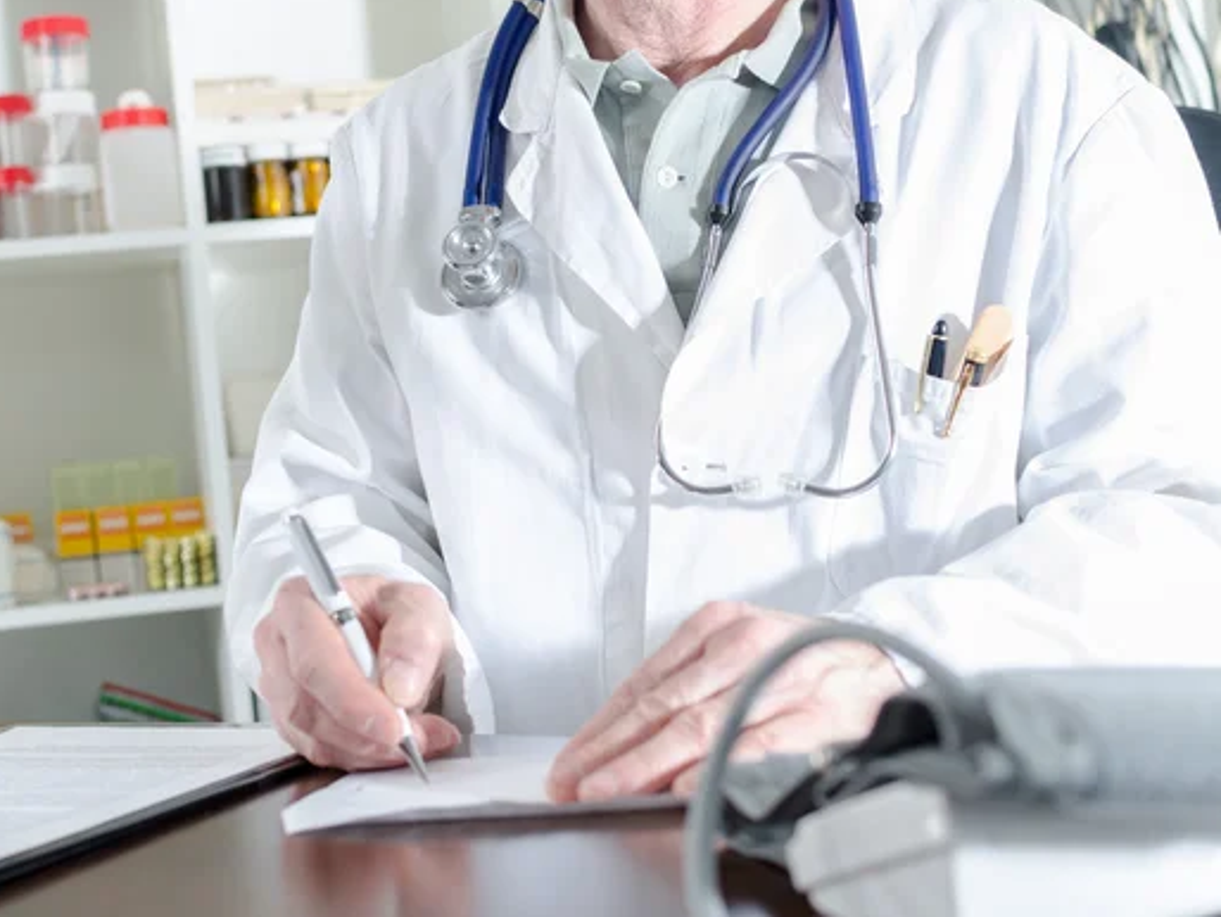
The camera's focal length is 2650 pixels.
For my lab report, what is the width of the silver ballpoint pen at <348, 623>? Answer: Around 0.01 m.
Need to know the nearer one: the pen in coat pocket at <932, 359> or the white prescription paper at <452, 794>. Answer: The white prescription paper.
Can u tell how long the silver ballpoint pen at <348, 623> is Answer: Around 0.14 m.
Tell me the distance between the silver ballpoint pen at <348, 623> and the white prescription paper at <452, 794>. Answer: Around 0.14 m.
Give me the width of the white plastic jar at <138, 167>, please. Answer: Around 0.07 m.
